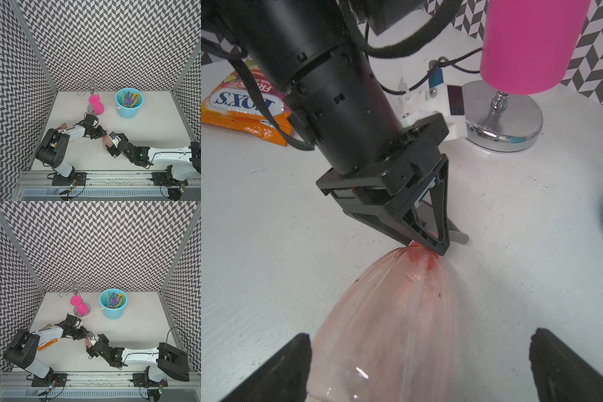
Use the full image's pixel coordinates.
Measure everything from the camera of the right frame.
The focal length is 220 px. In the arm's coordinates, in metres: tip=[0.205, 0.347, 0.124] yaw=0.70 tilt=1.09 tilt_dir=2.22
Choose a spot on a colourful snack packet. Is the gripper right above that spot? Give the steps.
Colourful snack packet: pixel (243, 104)
Where the gripper would land: (401, 360)
Gap right in the image ~ -0.212 m
Gap up in the image ~ 0.256 m
Image right, in the arm's axes = (cos(yaw), sin(yaw)) = (cos(0.70), sin(0.70)) = (0.765, 0.644)
Image up, in the arm's axes = (-sin(yaw), cos(yaw)) = (-0.644, 0.765)
Move = gap right * image right + gap up * image up = -0.212 * (0.765, 0.644) + 0.256 * (-0.644, 0.765) = (-0.327, 0.059) m
Goal = tip + move = (0.205, 0.347) + (-0.327, 0.059) = (-0.122, 0.406) m
Length of the move = sqrt((-0.327)**2 + 0.059**2) = 0.332 m
Lined up (within 0.02 m)? 0.332 >= 0.02, so no
